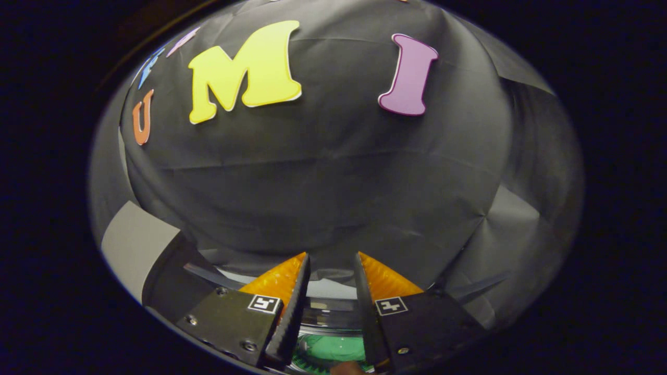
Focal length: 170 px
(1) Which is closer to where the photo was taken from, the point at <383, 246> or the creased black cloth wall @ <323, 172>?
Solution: the creased black cloth wall @ <323, 172>
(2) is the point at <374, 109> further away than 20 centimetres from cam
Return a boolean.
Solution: true
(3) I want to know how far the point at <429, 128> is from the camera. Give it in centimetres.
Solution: 39.7 centimetres
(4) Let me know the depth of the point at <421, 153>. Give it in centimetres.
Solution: 45.3 centimetres
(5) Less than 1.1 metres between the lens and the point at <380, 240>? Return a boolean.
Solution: true
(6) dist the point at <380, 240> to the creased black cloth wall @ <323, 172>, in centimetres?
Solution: 43.6 centimetres
